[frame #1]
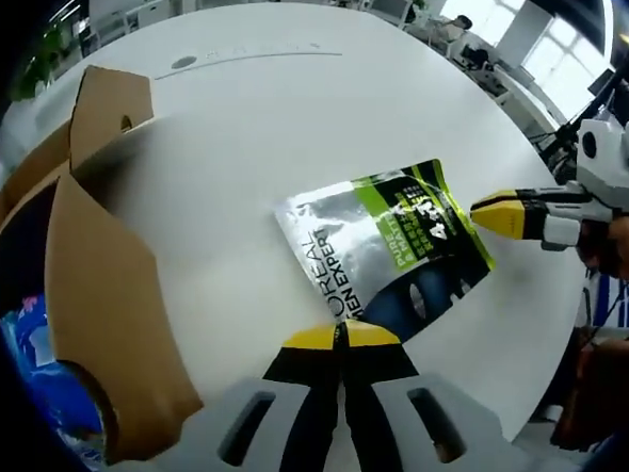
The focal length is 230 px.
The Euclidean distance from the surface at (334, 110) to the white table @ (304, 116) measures 35 mm.
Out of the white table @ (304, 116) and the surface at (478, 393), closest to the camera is the surface at (478, 393).
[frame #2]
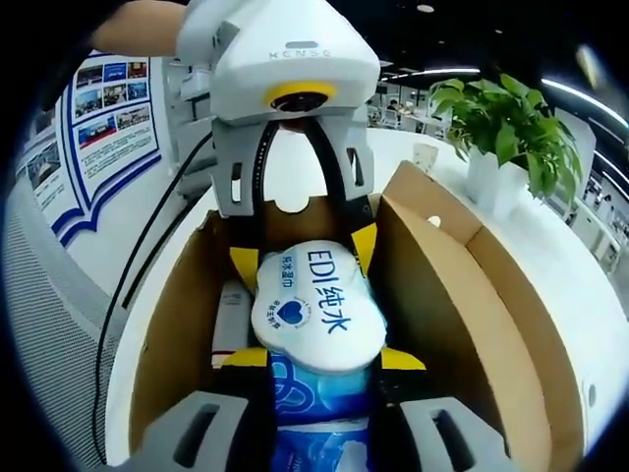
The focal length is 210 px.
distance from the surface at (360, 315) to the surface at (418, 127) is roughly 5914 mm
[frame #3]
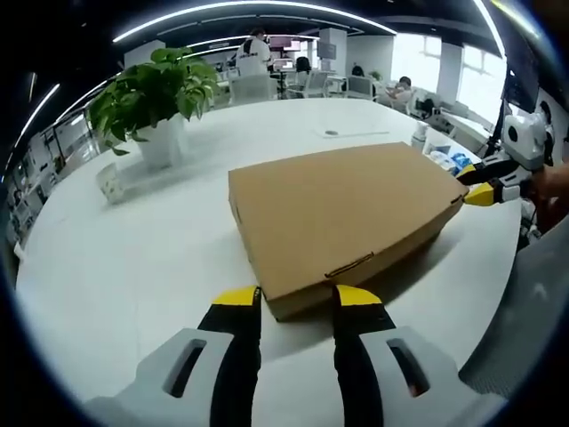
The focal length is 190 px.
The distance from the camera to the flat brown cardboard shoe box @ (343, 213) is 152 mm.
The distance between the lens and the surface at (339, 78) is 3137 mm.
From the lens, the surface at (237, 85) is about 1676 mm away.
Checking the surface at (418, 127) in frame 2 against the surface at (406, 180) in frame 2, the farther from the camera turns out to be the surface at (418, 127) in frame 2.
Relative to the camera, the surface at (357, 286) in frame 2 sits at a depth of 129 mm.
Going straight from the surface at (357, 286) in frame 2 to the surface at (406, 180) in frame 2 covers 105 mm.
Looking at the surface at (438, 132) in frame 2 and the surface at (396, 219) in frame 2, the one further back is the surface at (438, 132) in frame 2.
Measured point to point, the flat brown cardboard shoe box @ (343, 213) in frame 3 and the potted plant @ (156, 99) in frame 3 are 411 mm apart.
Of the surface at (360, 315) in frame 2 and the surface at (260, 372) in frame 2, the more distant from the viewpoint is the surface at (360, 315) in frame 2.
